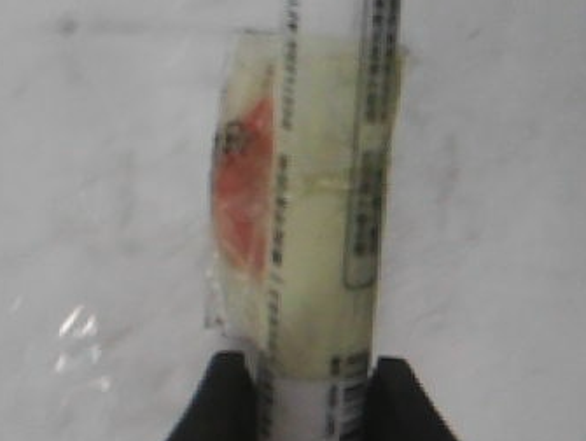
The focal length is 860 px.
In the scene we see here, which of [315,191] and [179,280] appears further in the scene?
[179,280]

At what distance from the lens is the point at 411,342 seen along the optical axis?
17.3 centimetres

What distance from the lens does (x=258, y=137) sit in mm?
109

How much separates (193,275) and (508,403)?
71 millimetres

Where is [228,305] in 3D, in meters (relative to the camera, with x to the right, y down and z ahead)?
(-0.009, 0.012, 0.119)

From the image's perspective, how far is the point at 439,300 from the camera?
0.177m

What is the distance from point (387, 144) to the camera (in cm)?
10.6

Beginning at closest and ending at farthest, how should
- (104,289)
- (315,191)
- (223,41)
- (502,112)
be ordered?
(315,191) < (104,289) < (223,41) < (502,112)

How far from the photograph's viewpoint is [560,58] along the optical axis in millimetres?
208

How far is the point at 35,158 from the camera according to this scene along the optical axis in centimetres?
15.1

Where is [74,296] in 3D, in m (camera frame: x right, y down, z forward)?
(-0.037, 0.013, 0.148)

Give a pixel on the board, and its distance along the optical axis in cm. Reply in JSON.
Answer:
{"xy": [14, 228], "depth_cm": 14.7}

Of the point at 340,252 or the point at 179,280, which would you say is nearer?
the point at 340,252

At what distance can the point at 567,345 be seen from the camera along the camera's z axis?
187 mm

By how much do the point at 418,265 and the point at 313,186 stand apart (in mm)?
79

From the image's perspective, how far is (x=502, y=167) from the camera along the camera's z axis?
0.193 meters

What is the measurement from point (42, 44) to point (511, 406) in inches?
4.57

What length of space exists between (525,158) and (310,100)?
0.351 feet

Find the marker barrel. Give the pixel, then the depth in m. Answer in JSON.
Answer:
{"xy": [336, 140], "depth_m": 0.102}
